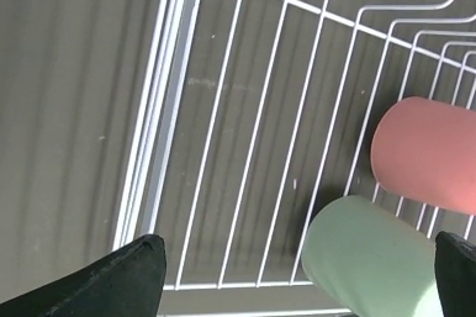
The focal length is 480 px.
If the gripper were to line up with the sage green cup at (x=364, y=255), would it shift left or right?
Answer:
Right.
How far does the pink tapered cup at (x=443, y=156) sit to either side of the jaws?
Answer:
9.5 centimeters to the right.
What forward distance along the tool axis separates the fingertips from the pink tapered cup at (x=443, y=156)?
Answer:
13.5 centimeters.
From the fingertips, how far forward (along the gripper axis) is the sage green cup at (x=364, y=255)?
Answer:
8.2 centimeters.
